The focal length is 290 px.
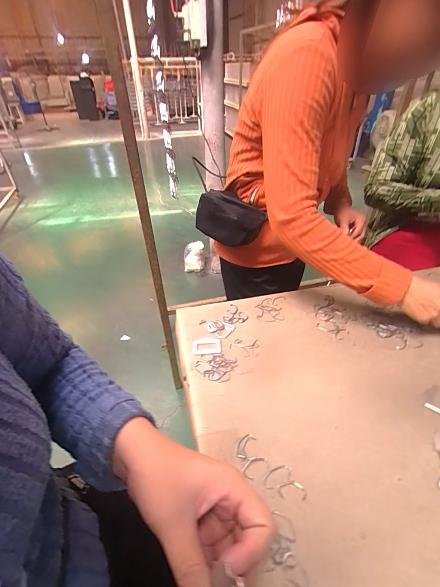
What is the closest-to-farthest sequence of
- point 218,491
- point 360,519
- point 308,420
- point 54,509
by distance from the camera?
point 218,491 → point 54,509 → point 360,519 → point 308,420

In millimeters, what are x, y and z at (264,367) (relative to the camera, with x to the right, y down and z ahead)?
(78, 128, 498)

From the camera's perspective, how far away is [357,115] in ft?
2.060

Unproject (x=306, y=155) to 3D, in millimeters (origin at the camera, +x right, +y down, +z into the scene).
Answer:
(139, -220, 460)

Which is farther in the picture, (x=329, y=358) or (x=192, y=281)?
(x=192, y=281)

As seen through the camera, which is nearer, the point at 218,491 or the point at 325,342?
the point at 218,491

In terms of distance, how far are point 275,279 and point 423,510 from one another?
1.687ft

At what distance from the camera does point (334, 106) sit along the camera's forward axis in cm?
51.4

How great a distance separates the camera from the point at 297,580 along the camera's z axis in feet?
0.953

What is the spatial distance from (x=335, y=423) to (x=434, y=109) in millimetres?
951

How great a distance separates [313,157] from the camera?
467mm

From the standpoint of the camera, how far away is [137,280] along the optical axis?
2.092 metres

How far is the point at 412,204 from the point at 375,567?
906 millimetres

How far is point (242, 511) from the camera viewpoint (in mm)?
188

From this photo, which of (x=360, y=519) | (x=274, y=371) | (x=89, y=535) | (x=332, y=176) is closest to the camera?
(x=89, y=535)

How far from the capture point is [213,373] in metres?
0.487

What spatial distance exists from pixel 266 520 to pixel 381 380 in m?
0.371

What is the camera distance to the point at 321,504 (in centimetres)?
34.2

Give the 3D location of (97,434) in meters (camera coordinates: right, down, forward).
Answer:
(-0.106, 0.122, 0.248)

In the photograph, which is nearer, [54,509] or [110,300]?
[54,509]

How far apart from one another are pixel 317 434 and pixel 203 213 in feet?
1.648

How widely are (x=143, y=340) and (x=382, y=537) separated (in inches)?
56.32

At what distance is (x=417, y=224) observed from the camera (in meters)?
0.906
